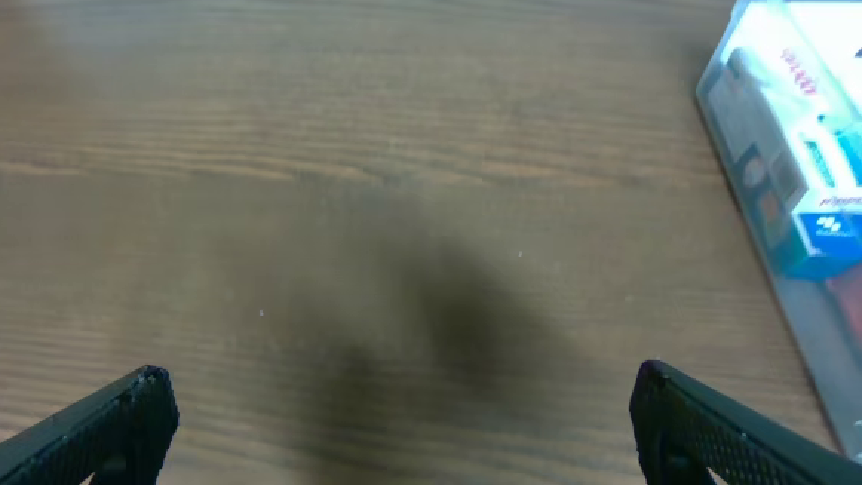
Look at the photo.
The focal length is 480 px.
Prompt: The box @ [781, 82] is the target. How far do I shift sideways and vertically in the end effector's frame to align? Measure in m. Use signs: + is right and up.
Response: +0.233, +0.020

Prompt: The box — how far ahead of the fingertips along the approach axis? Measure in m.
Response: 0.221

